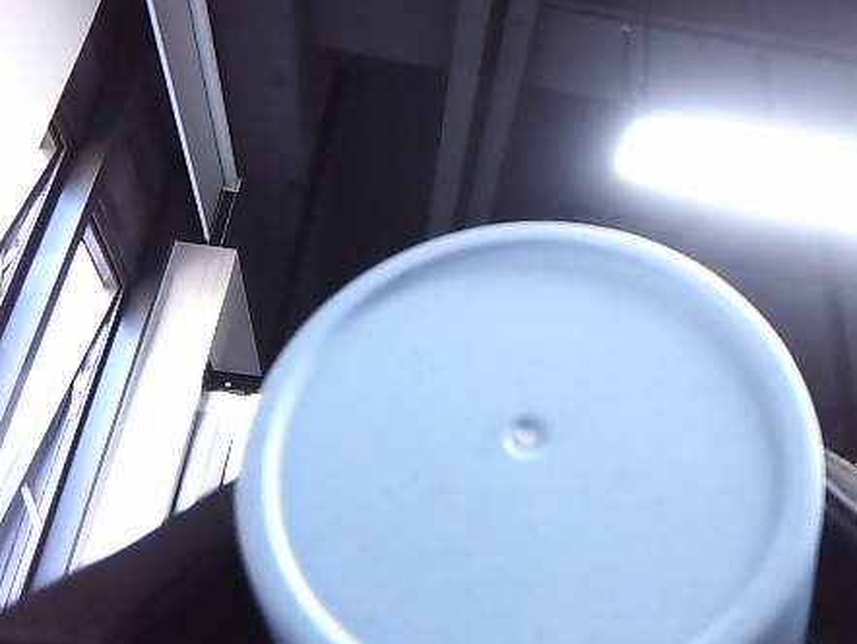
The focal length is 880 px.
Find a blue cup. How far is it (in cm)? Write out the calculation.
Location: (528, 474)
Edges: (237, 482), (825, 482)
Size in the image = 825 - 237 = 588 px
Real size: about 6.3 cm
Depth = focal length * real size / size in the image = 880 * 6.3 / 588 = 9.4 cm
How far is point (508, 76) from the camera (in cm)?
268.9
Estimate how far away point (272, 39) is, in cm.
254.6
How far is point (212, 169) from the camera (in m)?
2.881
